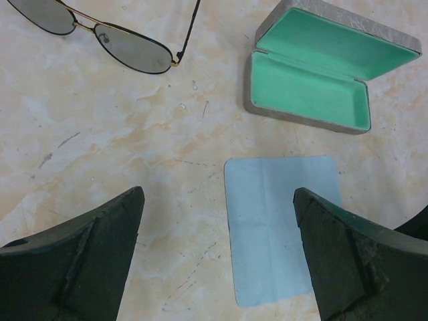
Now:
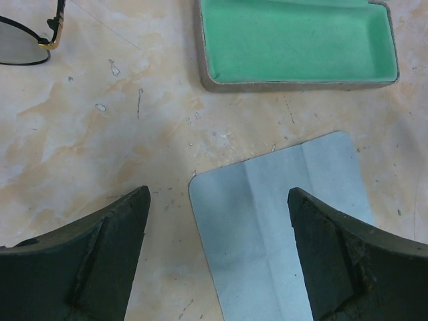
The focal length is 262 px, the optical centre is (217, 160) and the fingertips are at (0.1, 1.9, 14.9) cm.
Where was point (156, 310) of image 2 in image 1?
[191, 243]
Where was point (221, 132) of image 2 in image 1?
[250, 138]
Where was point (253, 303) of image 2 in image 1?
[253, 257]
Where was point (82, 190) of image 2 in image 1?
[162, 152]
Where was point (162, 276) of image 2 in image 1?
[199, 220]
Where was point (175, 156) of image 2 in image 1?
[220, 145]
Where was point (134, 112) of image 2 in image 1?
[201, 113]
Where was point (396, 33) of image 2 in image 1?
[372, 103]
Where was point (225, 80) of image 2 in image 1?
[260, 105]
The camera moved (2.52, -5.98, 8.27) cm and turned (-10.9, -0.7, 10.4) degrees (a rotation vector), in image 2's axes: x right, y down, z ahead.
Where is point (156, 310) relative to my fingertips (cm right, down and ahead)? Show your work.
Match in image 1: (191, 243)
Lens distortion: small
Corrected for the turn = (191, 243) rotated by (10.9, 0.7, -10.4) degrees = (206, 194)
Disparity in y = 194 - 310 = -116 px
Pixels from centre = 194 - 160 = 34 px
Depth = (focal length * move down - pixels from centre * move ahead) / disparity = (262 * (-5.98) - 34 * 8.27) / (-116) = (-1566.76 - 281.18) / (-116) = -1847.94 / (-116) = 15.9 cm
Right of the camera = (x - centre x) * depth / focal length = (156 - 217) * 15.9 / 262 = -3.7 cm
Down from the camera = (y - centre y) * depth / focal length = (310 - 160) * 15.9 / 262 = 9.1 cm
Offset = (right, down, depth) - fingertips = (-3.7, 9.1, 15.9) - (0.1, 1.9, 14.9) = (-3.8, 7.2, 1.0) cm
Would closing now pinch that exact spot? no
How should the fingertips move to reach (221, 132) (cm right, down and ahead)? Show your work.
Match in image 1: (250, 138)
Lens distortion: small
Corrected for the turn = (250, 138) rotated by (10.9, 0.7, -10.4) degrees = (245, 80)
Disparity in y = 80 - 132 = -52 px
Pixels from centre = 80 - 160 = -80 px
Depth = (focal length * move down - pixels from centre * move ahead) / disparity = (262 * (-5.98) - (-80) * 8.27) / (-52) = (-1566.76 - (-661.6)) / (-52) = -905.16 / (-52) = 17.4 cm
Right of the camera = (x - centre x) * depth / focal length = (221 - 217) * 17.4 / 262 = 0.3 cm
Down from the camera = (y - centre y) * depth / focal length = (132 - 160) * 17.4 / 262 = -1.9 cm
Offset = (right, down, depth) - fingertips = (0.3, -1.9, 17.4) - (0.1, 1.9, 14.9) = (0.2, -3.8, 2.5) cm
Would closing now pinch that exact spot? no
